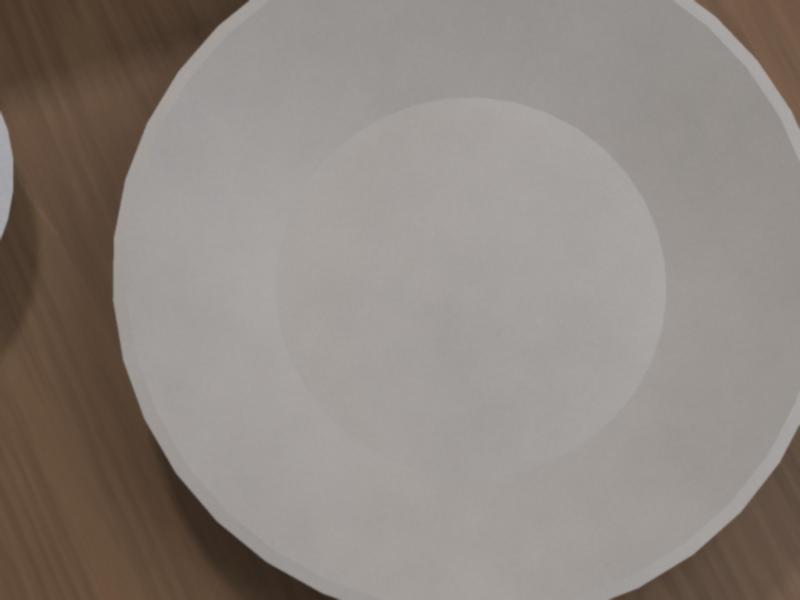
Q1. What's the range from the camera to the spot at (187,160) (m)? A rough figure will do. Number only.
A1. 0.52

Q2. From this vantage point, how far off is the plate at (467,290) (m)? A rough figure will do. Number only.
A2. 0.53

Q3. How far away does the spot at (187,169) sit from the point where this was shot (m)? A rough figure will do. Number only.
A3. 0.52

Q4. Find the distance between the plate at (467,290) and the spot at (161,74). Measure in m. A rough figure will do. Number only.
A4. 0.09

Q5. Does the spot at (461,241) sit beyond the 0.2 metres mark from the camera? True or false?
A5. True

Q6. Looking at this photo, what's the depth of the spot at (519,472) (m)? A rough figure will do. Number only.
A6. 0.52

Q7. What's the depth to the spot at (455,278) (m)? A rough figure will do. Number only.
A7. 0.53

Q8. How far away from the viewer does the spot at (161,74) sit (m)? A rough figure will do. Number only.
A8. 0.55

